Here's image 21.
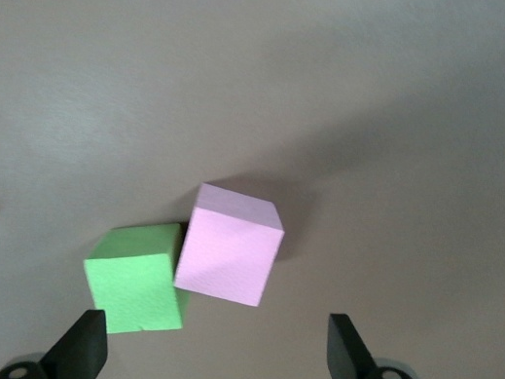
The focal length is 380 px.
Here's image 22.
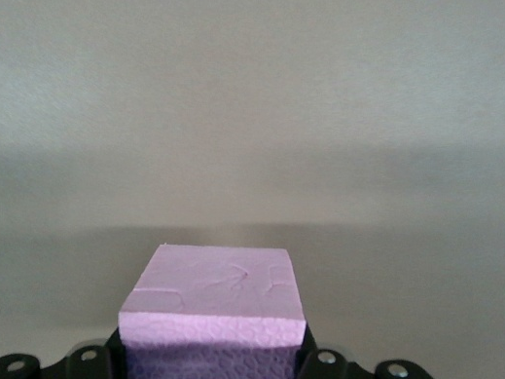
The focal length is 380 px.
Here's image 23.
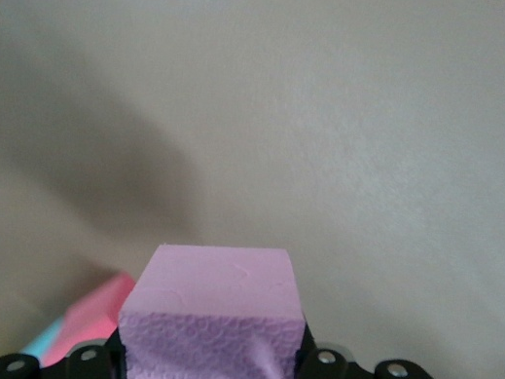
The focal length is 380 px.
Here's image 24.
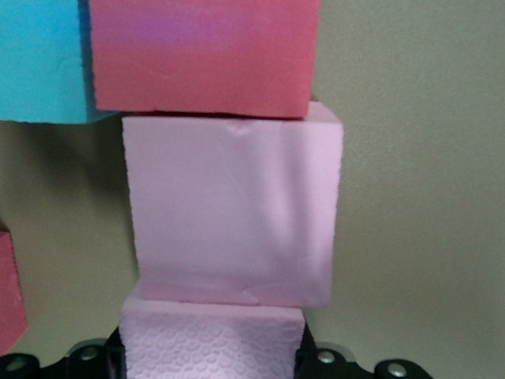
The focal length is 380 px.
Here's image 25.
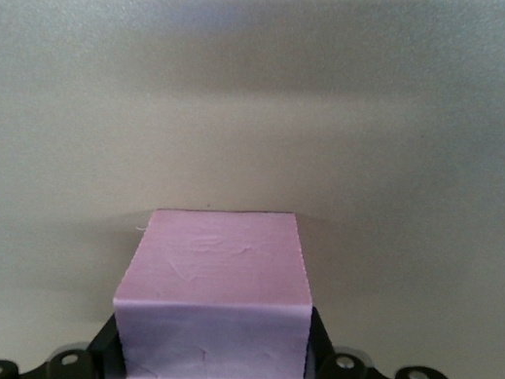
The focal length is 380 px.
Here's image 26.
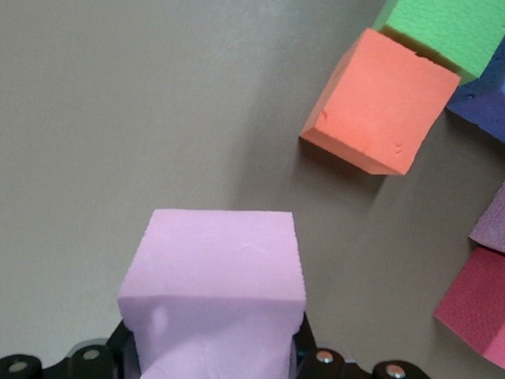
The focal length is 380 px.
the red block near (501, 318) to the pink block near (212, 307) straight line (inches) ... 7.4
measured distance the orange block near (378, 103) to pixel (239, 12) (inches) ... 4.7
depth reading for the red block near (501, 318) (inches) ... 8.7
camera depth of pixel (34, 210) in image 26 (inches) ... 10.6
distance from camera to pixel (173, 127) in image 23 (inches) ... 10.7
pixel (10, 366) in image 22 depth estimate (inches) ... 4.0
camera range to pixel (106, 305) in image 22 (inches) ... 10.4
